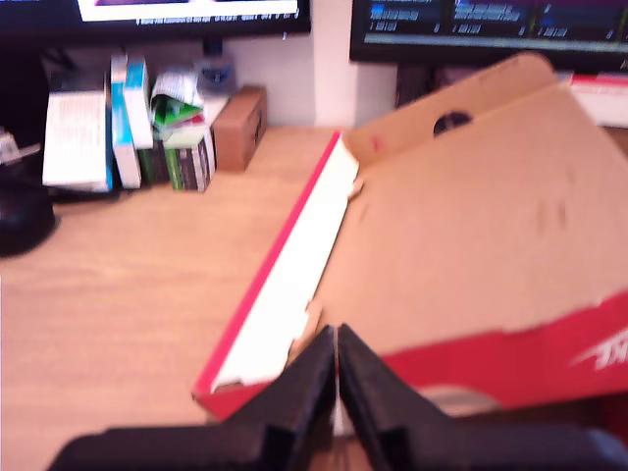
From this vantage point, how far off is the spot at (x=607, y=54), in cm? 42.4 cm or so.
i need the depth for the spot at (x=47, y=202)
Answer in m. It's about 0.376 m away.
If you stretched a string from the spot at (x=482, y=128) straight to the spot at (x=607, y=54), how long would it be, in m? Straight line: 0.152 m.
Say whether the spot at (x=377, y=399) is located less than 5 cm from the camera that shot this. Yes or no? No
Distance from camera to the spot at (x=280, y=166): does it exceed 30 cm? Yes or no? Yes
